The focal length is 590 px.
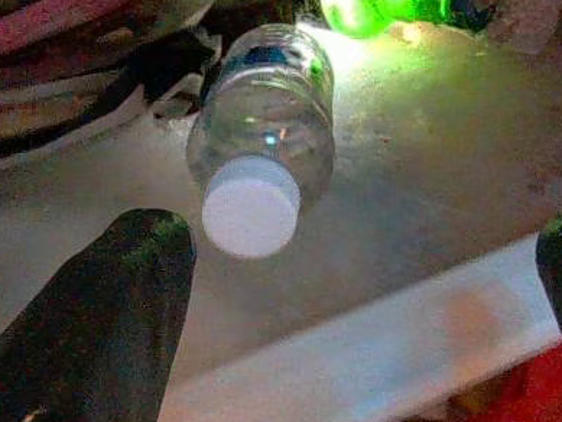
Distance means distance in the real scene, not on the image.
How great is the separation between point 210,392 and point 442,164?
145mm

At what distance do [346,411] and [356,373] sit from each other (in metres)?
0.012

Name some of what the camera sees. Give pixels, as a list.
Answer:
- small water bottle (262, 135)

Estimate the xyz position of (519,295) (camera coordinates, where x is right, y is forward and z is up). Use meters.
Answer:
(0.070, 0.169, -0.025)

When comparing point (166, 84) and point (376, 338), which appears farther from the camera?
point (166, 84)

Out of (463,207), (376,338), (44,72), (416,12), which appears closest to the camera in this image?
(376,338)

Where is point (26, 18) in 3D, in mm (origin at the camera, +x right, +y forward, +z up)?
(-119, 286, 91)

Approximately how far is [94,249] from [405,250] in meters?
0.138

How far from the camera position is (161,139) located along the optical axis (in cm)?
32.0

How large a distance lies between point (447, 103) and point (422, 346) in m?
0.178

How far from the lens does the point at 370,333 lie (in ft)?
0.557

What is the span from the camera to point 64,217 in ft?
0.900

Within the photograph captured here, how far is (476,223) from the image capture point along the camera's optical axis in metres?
0.212

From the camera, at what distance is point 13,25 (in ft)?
0.934

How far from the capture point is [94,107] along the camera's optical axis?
31.1 cm

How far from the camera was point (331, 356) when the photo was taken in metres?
0.166

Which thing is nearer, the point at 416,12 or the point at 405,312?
the point at 405,312

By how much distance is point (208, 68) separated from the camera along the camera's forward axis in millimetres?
313
